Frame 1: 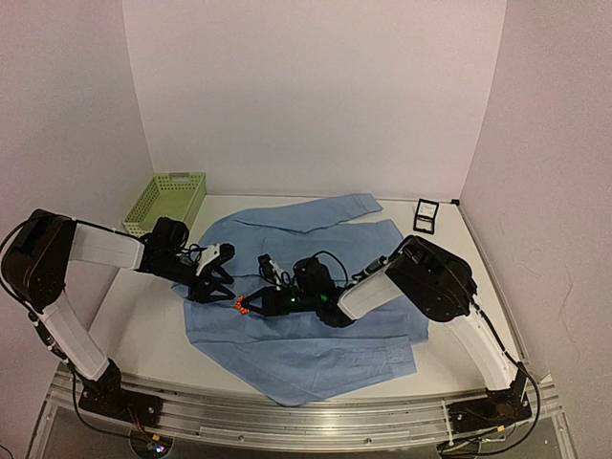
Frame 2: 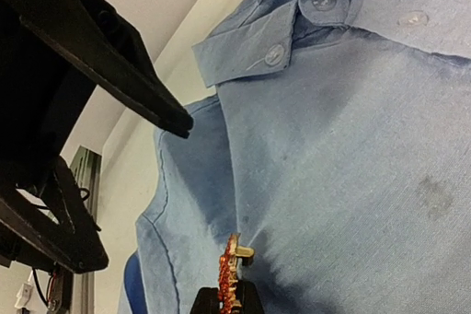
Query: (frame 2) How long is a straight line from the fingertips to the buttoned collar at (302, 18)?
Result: The separation between the fingertips and the buttoned collar at (302, 18) measures 145 mm.
